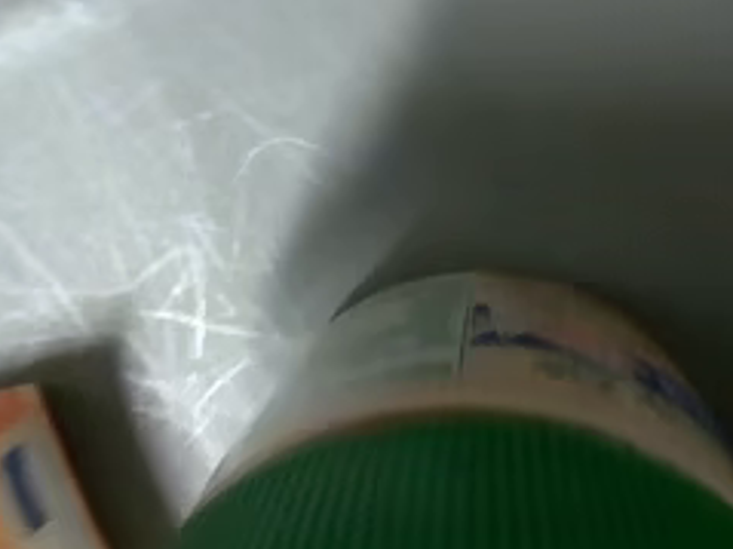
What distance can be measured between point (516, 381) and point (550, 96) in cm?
6.0

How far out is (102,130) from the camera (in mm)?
151

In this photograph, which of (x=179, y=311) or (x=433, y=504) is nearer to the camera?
(x=433, y=504)

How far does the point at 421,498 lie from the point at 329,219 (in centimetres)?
7.9

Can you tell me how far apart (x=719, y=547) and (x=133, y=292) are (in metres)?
0.104

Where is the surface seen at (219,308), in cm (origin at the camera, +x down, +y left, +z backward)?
(0.5, 2.3, -15.4)

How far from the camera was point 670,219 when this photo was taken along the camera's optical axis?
144 mm

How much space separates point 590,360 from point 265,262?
0.195ft

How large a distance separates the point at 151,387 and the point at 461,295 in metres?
0.055

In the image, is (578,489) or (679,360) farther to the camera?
(679,360)

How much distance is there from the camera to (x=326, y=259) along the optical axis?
0.150m

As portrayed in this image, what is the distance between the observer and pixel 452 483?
0.249 feet

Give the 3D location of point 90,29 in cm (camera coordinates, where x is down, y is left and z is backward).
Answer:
(-3.7, 4.1, -15.0)

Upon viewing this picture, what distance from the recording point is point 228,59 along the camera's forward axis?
0.147 meters

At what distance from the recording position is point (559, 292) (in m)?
0.141

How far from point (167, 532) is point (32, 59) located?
0.077 meters

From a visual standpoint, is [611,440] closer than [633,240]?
Yes

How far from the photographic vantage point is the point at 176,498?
160 millimetres

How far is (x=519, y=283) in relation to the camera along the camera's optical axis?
14.2cm

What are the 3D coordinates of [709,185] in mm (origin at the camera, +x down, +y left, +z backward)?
(-13, -50, -142)

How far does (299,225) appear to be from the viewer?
15.0 cm
